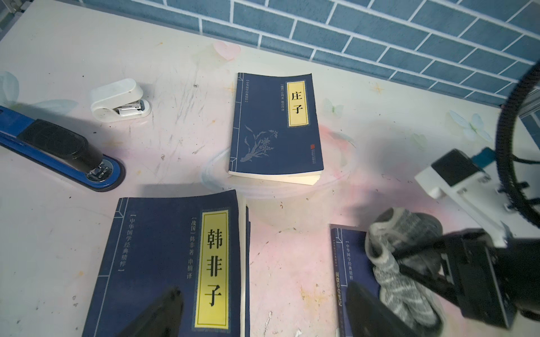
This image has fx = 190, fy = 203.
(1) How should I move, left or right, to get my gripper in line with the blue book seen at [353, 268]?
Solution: right
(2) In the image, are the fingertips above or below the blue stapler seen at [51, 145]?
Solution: Below.
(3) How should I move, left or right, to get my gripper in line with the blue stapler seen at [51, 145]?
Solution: left
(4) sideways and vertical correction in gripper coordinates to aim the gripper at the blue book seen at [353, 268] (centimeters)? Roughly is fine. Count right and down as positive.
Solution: (12, 12)
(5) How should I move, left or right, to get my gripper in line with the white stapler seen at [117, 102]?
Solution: left
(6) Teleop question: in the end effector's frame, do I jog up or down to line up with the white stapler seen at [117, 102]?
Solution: up
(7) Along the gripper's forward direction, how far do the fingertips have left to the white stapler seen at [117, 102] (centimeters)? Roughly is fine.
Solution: 19
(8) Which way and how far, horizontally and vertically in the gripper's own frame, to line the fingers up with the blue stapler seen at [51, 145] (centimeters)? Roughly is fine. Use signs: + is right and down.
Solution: (-20, -4)
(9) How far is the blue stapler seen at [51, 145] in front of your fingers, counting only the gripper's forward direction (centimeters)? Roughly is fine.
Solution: 11
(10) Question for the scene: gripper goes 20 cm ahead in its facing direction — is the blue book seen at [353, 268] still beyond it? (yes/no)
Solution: No.
